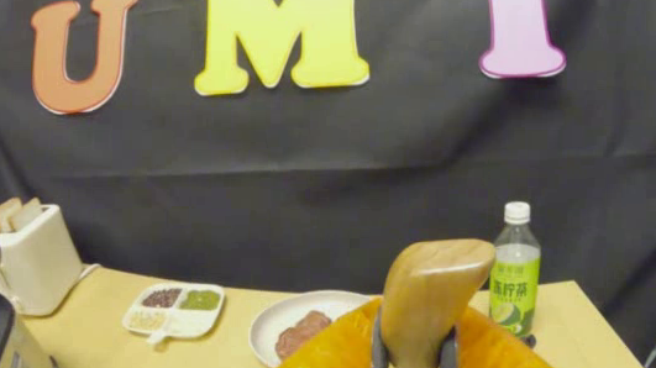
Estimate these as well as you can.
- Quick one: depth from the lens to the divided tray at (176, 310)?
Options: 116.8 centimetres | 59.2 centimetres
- 59.2 centimetres
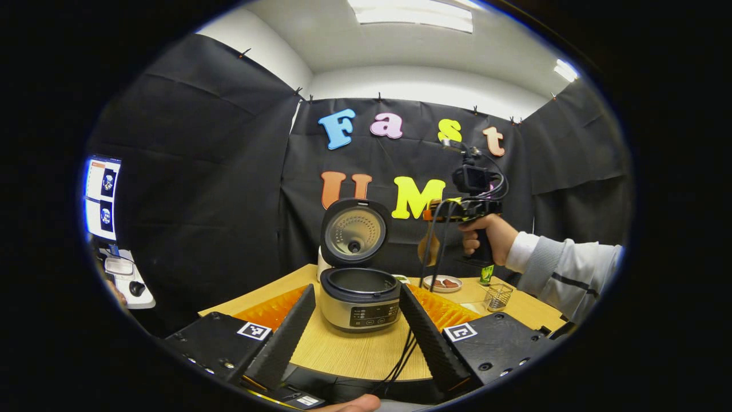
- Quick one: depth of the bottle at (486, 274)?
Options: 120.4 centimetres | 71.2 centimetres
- 71.2 centimetres
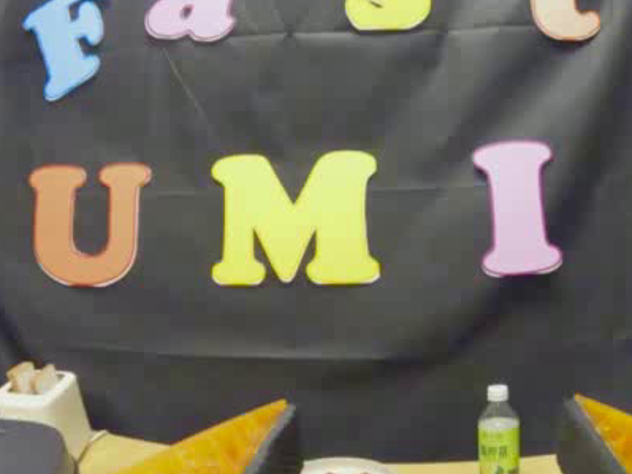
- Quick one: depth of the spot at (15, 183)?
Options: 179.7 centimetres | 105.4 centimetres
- 105.4 centimetres
